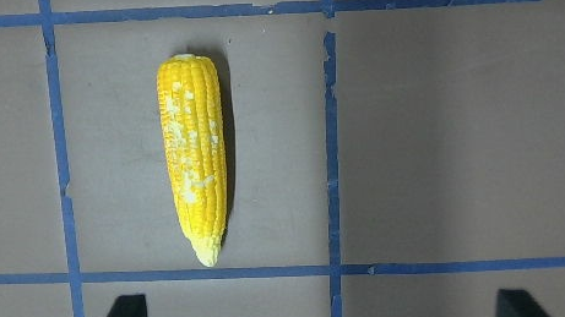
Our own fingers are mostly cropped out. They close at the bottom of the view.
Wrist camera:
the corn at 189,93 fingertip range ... 0.300m
